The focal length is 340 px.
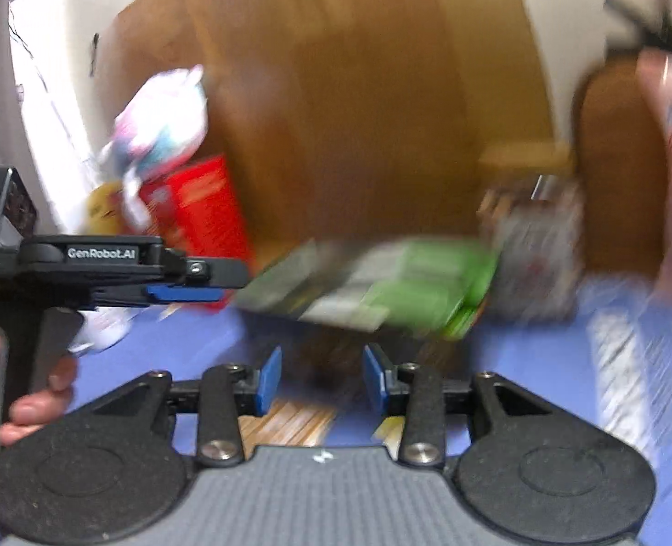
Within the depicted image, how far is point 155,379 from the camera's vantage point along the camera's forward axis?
3.12 inches

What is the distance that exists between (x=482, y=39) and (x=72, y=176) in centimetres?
85.6

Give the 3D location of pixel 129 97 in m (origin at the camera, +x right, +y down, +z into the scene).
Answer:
(-0.391, -0.335, 0.496)

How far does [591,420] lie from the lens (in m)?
0.167

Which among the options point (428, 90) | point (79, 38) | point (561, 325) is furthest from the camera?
point (79, 38)

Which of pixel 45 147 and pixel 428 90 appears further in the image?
pixel 45 147

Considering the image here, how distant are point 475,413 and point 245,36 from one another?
1.536 feet

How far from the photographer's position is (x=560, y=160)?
0.229 metres

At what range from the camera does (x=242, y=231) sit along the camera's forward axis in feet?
1.622

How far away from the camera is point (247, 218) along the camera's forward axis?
0.525 m

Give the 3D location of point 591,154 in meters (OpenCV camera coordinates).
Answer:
(0.260, -0.116, 0.255)

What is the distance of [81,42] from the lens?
0.471 metres

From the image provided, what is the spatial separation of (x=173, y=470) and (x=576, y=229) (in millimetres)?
318

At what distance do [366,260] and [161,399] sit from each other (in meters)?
0.256

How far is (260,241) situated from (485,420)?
19.53 inches

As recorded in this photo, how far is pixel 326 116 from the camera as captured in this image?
377 millimetres

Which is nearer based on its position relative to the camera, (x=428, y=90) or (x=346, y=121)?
(x=428, y=90)

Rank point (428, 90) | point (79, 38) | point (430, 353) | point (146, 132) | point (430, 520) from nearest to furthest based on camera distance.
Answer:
point (430, 520), point (430, 353), point (428, 90), point (146, 132), point (79, 38)

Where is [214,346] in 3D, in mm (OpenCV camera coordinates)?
(-135, 83, 357)

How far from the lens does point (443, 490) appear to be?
46mm

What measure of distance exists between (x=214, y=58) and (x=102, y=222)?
34.6 cm

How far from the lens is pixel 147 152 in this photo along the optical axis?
0.360 meters

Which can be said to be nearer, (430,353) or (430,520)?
(430,520)
